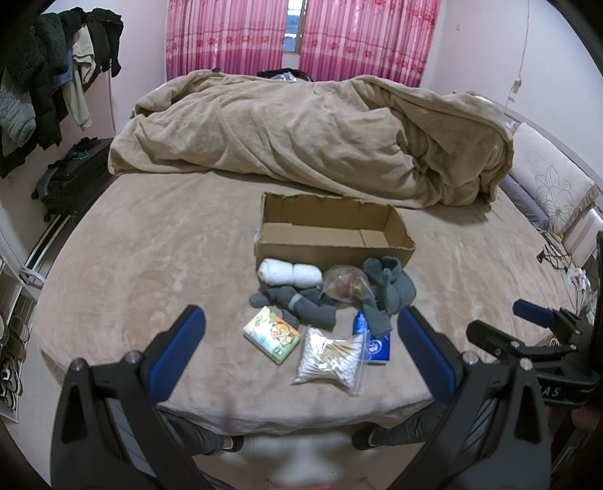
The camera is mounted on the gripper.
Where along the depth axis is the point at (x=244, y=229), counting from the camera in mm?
Estimated at 422 millimeters.
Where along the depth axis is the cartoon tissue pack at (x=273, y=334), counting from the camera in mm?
Estimated at 271 millimeters.
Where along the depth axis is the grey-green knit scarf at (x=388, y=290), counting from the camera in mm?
Estimated at 313 millimeters.
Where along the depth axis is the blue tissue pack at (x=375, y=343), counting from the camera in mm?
Estimated at 286 millimeters.
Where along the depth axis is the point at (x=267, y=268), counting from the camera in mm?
Estimated at 310 millimeters.
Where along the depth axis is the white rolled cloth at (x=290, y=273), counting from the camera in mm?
Estimated at 314 millimeters.
